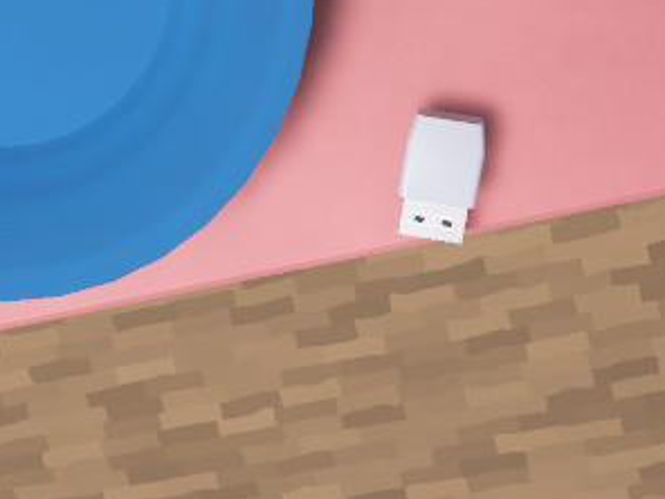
Operator: is the plug located at x=441, y=174 behind the surface at x=55, y=345 depth-wise
Robot: no
Operator: is the surface at x=434, y=459 behind the surface at x=104, y=302 depth-wise
Robot: yes
Operator: is the surface at x=486, y=64 behind the surface at x=412, y=354 depth-wise
Robot: no
Operator: From the camera, how far is the surface at x=457, y=461? Tell me briefly.
Robot: Roughly 46.1 inches from the viewpoint.
Operator: Please estimate how far the plug located at x=441, y=174 lies from the surface at x=10, y=450. Tell me briefly.
Robot: About 39.7 inches apart.
Operator: Give me the depth of the surface at x=10, y=450. Tell me briefly.
Robot: I'd estimate 47.5 inches.
Operator: How far off is the surface at x=104, y=302 from the surface at x=412, y=354? Tell me briefly.
Robot: Roughly 33.6 inches in a straight line.
